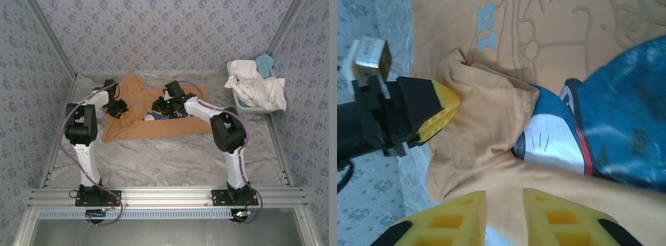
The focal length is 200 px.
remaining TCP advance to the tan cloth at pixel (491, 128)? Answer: 12.4 cm
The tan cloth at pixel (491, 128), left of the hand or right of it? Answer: left
